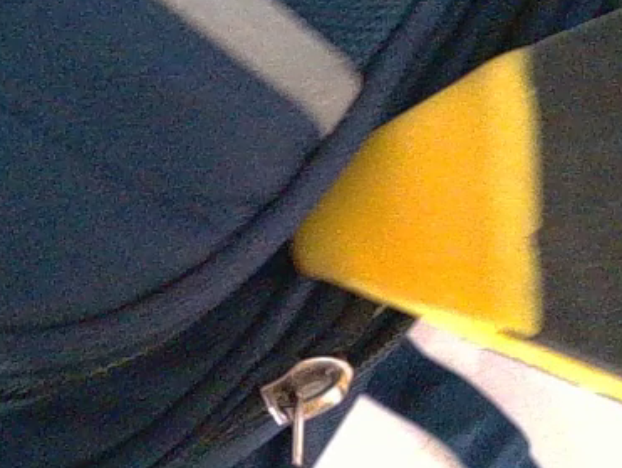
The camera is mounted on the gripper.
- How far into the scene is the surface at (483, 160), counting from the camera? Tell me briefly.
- Roughly 8.1 cm.
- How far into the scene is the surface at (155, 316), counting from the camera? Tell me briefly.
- Roughly 8.2 cm.
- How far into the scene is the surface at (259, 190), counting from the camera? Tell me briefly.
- Roughly 9.0 cm.
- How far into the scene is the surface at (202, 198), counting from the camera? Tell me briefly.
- Roughly 8.7 cm.
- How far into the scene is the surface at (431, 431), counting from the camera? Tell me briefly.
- Roughly 20.2 cm.
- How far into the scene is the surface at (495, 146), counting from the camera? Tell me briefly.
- Roughly 8.1 cm.
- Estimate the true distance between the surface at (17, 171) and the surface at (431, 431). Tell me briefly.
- roughly 16.0 cm
